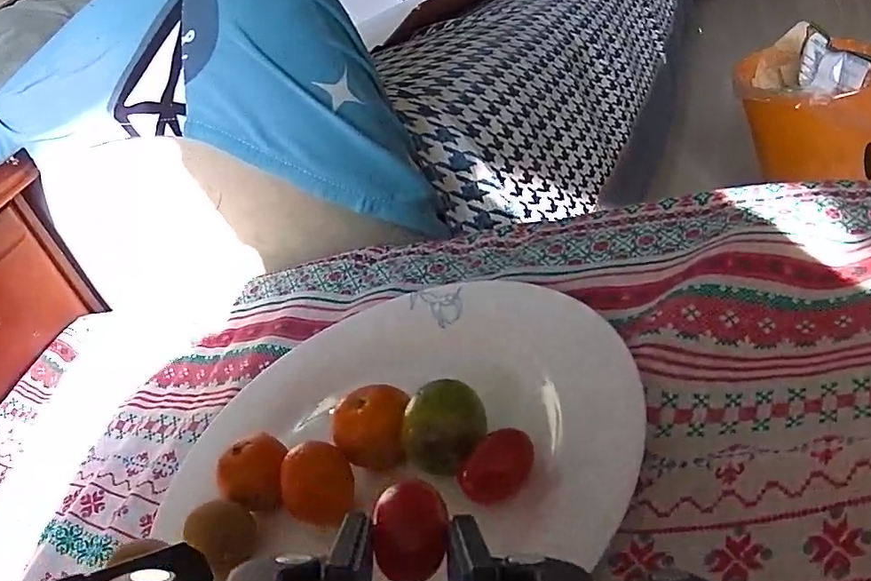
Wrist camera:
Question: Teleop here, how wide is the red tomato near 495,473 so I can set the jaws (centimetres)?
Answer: 2.7

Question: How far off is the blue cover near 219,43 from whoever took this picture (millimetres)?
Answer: 323

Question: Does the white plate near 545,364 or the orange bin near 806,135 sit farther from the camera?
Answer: orange bin

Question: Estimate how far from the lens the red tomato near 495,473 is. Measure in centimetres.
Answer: 20.5

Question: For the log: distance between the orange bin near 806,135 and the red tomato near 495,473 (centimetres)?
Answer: 54.9

